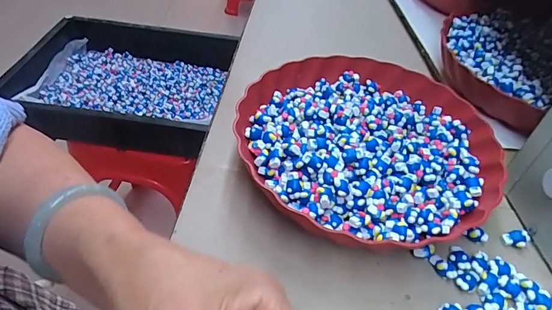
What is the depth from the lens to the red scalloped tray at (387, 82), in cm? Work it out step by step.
Edges: (238, 152), (504, 153)
True size across the view: about 26.4 cm
Size in pixels = sqrt((504 - 238)^2 + (153 - 152)^2) = 266 px
Focal length: about 390 px
Depth = focal length * true size / size in pixels = 390 * 26.4 / 266 = 38.7 cm
